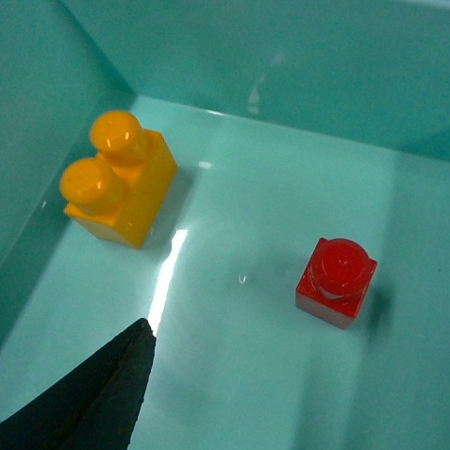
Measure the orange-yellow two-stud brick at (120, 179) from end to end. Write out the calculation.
Actual size ≈ 6.5 cm
Edge pixels: (90, 230), (149, 130)
Size in pixels = √((149 - 90)² + (230 - 130)²) = 116 px
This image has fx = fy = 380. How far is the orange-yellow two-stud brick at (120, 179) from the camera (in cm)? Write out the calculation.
Distance = focal length · actual size / size in pixels = 380 · 6.5 / 116 = 21.3 cm
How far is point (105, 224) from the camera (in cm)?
19.9
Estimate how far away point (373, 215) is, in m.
0.232
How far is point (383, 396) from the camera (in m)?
0.198
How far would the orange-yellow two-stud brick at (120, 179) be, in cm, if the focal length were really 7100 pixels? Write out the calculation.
Distance = focal length · actual size / size in pixels = 7100 · 6.5 / 116 = 397.8 cm
